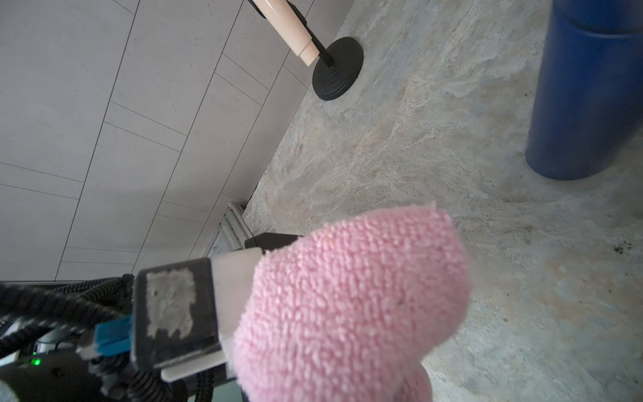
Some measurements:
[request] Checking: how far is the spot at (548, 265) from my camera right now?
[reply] I'd say 23.4 cm.
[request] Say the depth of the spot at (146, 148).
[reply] Close to 48.7 cm.
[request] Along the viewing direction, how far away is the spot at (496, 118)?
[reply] I'd estimate 28.6 cm.
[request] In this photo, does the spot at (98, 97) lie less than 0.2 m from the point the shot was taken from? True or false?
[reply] False
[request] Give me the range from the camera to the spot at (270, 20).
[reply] The camera is 32.7 cm from the spot at (270, 20).
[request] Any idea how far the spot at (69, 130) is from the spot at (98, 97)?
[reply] Looks like 7.9 cm.
